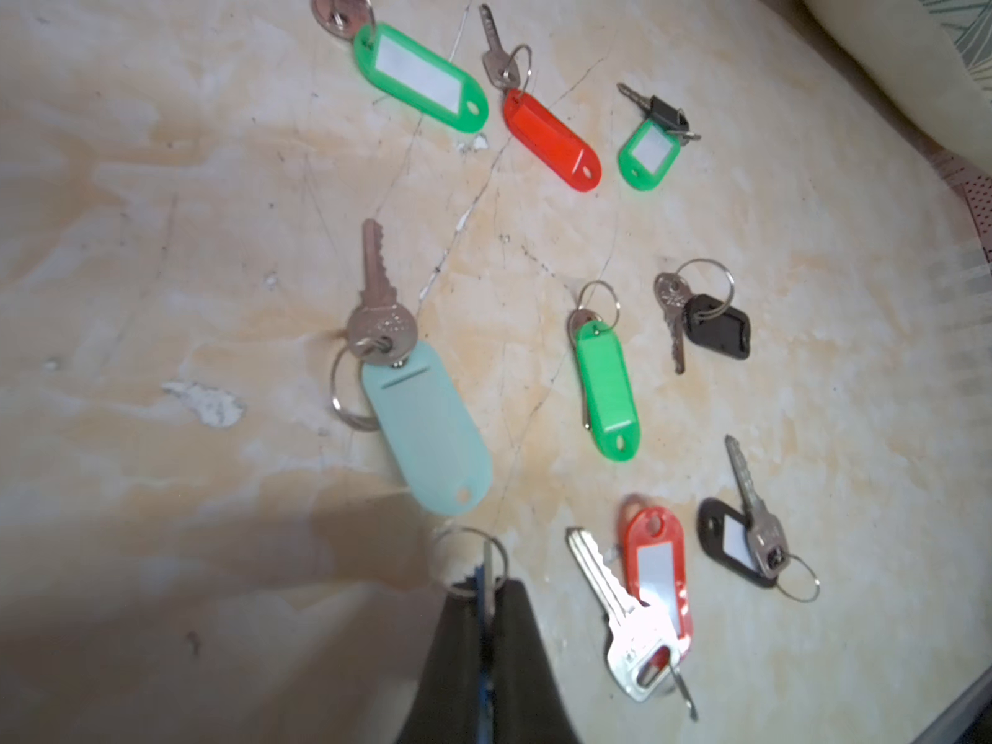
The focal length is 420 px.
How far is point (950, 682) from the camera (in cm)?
22.4
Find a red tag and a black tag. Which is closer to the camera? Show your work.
Red tag: pixel (532, 125), depth ≈ 16.3 cm
Black tag: pixel (722, 334), depth ≈ 19.0 cm
Compare the depths: 16.3 < 19.0
Answer: red tag
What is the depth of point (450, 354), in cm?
12.8
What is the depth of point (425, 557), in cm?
11.1
